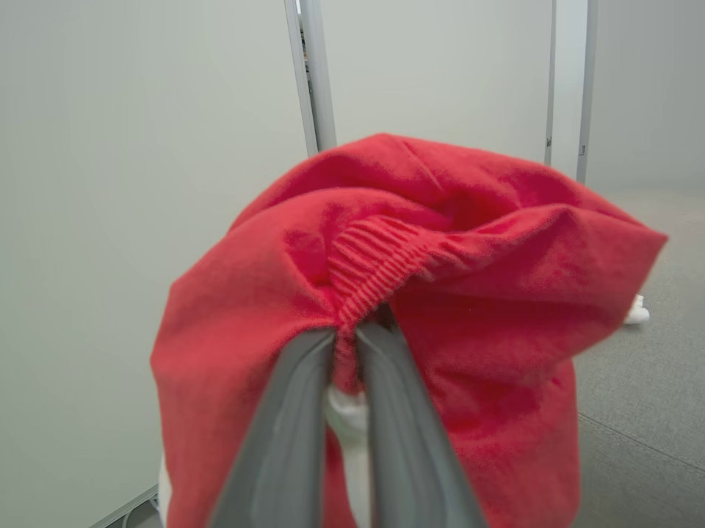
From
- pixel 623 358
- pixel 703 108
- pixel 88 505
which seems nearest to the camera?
pixel 623 358

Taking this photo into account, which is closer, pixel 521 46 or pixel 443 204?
pixel 443 204

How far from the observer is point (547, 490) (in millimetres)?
108

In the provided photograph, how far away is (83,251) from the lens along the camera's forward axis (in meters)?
0.512

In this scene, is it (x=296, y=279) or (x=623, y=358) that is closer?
(x=296, y=279)

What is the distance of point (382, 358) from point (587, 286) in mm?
56

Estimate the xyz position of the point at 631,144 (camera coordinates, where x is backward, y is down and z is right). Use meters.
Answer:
(-1.202, -0.420, 0.977)

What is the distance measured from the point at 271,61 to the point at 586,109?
1233mm

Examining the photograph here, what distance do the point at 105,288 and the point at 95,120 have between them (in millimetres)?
246

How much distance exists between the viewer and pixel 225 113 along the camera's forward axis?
59.7 cm

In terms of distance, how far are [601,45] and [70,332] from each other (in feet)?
5.452

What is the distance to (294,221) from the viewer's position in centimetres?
8.5

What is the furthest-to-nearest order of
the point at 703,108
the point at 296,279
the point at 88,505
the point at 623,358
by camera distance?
the point at 703,108 → the point at 88,505 → the point at 623,358 → the point at 296,279

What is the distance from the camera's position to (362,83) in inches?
29.97

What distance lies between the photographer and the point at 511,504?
4.05 inches

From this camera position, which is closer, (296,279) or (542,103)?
(296,279)

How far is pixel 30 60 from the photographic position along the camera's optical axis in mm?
426

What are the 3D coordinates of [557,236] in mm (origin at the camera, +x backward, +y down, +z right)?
(-85, -7, 50)

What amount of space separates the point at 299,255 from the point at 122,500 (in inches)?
31.19

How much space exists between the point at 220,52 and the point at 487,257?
25.51 inches

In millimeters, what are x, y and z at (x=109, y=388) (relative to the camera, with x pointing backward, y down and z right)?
(-574, 202, -393)

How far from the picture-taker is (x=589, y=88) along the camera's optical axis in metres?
1.253

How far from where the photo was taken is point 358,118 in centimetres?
77.8
